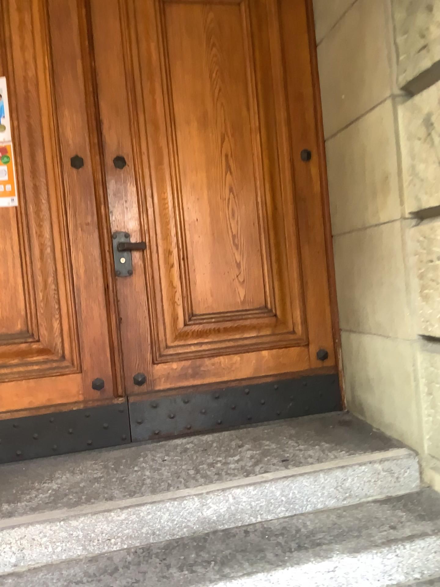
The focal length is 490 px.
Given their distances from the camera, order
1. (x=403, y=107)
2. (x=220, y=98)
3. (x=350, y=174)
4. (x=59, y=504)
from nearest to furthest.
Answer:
(x=59, y=504) → (x=403, y=107) → (x=350, y=174) → (x=220, y=98)

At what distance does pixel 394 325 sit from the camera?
212 cm

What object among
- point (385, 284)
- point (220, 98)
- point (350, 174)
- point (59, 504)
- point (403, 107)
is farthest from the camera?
point (220, 98)

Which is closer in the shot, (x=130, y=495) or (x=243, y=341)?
(x=130, y=495)

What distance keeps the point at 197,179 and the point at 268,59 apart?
76cm

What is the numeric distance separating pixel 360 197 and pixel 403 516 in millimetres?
1386

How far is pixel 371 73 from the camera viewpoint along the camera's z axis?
2.11m

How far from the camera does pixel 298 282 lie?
265 centimetres

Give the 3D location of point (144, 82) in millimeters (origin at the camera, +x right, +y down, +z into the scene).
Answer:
(-377, -1033, 2465)

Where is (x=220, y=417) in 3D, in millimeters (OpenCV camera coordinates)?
(5, 676, 2533)

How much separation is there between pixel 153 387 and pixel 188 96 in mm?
1506

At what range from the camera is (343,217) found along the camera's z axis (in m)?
2.52

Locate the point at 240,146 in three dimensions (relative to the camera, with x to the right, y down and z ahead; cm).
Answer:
(11, -74, 258)

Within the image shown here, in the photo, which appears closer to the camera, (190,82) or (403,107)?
(403,107)

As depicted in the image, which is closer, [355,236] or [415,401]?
[415,401]

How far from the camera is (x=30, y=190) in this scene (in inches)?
92.0

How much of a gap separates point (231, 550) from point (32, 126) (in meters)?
2.04

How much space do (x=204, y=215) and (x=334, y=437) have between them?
1264 mm

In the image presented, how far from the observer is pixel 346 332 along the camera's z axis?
2604 mm

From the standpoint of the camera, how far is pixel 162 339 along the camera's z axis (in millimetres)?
2492

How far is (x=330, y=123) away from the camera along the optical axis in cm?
256

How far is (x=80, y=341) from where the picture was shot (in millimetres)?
2398

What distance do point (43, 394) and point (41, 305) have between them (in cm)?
43
